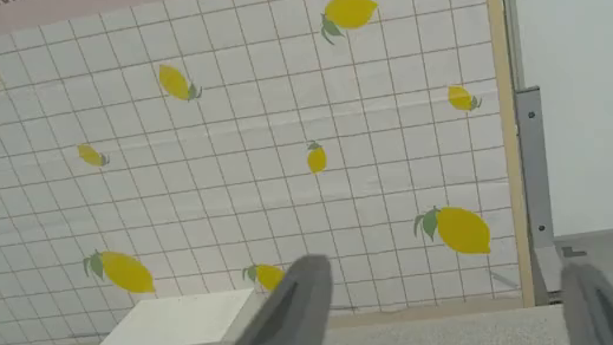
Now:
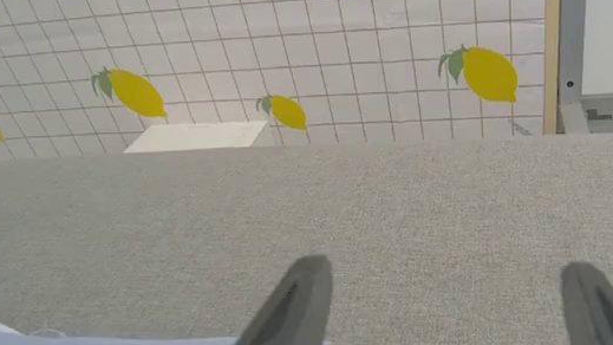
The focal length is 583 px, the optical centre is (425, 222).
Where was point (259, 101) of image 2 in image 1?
[245, 270]
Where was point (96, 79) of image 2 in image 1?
[87, 262]
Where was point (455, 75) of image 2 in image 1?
[430, 233]
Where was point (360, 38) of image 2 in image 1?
[339, 207]
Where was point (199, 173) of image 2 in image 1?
out of view
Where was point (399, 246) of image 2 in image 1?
out of view
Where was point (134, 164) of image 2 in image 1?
out of view
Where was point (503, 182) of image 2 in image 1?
out of view
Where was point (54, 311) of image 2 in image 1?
out of view
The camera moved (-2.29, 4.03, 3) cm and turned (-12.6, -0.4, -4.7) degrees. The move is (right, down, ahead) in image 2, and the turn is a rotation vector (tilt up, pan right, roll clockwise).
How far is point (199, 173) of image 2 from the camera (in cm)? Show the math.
Match in image 1: out of view, so can't triangulate
Depth by eye: about 41.4 cm
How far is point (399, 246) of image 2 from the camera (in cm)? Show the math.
Match in image 1: out of view, so can't triangulate
Depth by eye: about 31.0 cm
